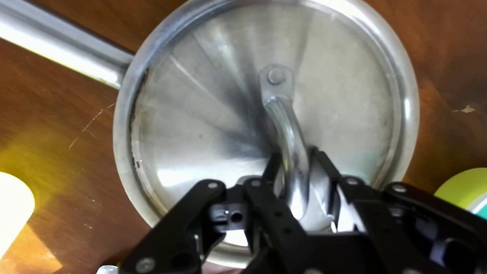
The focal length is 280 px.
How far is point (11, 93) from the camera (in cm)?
22.9
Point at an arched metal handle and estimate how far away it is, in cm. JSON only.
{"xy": [276, 74], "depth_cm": 16.4}
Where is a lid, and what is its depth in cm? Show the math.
Location: (202, 136)
Endpoints: (114, 123), (412, 72)
Apparent span = sqrt((412 - 114)^2 + (123 - 72)^2) = 302 px
Physical span ≈ 18.1 cm
Distance from the camera = focal length * physical span / apparent span = 280 * 18.1 / 302 = 16.8 cm
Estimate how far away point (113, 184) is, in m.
0.269
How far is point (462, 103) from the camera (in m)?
0.266
